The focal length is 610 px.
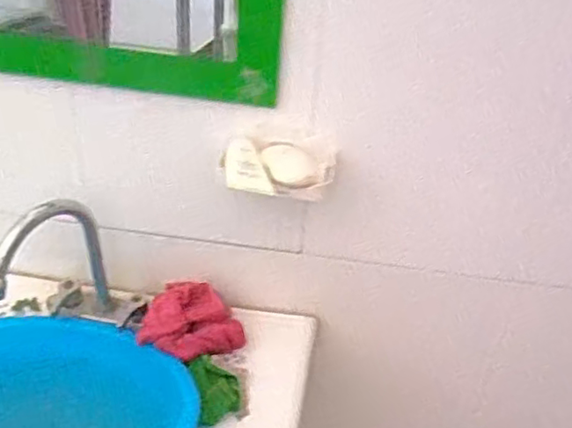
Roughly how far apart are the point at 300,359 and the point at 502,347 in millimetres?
732

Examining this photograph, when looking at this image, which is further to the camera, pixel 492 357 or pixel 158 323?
pixel 492 357

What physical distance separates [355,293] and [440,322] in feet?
0.689

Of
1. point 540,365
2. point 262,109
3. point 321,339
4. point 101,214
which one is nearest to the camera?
point 262,109

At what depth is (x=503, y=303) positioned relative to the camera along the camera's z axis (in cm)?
134.5

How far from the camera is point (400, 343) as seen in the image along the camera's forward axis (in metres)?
1.463

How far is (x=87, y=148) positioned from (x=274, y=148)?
25.8cm

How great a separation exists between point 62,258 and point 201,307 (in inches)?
9.13

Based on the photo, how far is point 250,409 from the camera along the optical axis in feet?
2.509

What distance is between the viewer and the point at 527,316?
1.320 m

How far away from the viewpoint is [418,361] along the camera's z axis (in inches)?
57.68

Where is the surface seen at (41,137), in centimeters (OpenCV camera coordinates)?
(-32.0, -10.0, 79.1)

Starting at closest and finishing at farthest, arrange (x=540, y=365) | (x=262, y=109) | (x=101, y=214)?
1. (x=262, y=109)
2. (x=101, y=214)
3. (x=540, y=365)

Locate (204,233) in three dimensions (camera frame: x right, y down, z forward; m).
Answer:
(-0.117, 0.028, 0.867)

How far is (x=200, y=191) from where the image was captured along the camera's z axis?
83.9cm

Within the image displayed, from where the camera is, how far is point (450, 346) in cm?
143.1

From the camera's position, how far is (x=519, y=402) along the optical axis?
136.9 cm

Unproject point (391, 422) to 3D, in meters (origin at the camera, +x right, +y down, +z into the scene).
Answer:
(0.260, 0.516, 1.492)

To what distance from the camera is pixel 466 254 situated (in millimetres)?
1334

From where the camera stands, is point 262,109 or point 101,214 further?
point 101,214

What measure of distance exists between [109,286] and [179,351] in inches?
6.05

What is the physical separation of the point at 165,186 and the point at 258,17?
280 millimetres

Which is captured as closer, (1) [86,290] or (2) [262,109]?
(2) [262,109]
